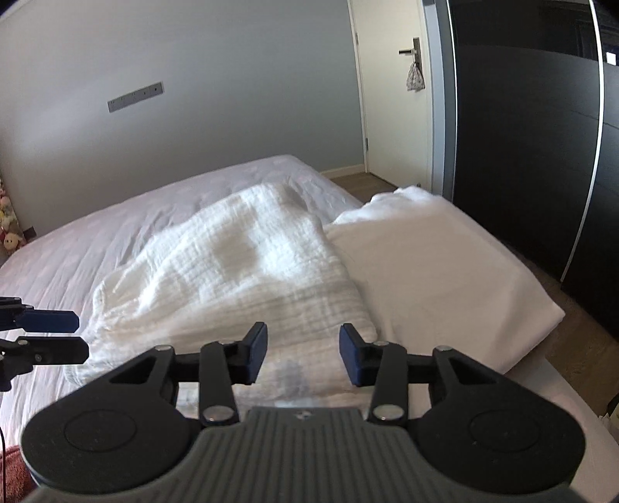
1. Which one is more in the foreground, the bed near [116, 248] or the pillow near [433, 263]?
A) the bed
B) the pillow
B) the pillow
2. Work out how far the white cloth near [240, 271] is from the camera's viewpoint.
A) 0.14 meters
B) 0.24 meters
B) 0.24 meters
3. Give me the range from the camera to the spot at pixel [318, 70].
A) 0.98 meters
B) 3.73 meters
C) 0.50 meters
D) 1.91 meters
D) 1.91 meters
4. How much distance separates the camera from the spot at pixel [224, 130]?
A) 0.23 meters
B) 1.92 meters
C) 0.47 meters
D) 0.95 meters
B) 1.92 meters
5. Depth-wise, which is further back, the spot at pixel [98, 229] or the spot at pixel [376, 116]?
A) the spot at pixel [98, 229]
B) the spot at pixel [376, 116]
B) the spot at pixel [376, 116]
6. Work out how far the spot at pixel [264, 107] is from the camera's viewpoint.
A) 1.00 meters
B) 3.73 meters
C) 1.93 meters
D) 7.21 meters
C) 1.93 meters
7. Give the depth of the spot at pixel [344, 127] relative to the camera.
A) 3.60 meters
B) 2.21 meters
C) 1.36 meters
B) 2.21 meters
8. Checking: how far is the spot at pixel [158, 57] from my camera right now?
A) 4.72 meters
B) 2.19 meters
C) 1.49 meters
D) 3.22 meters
C) 1.49 meters
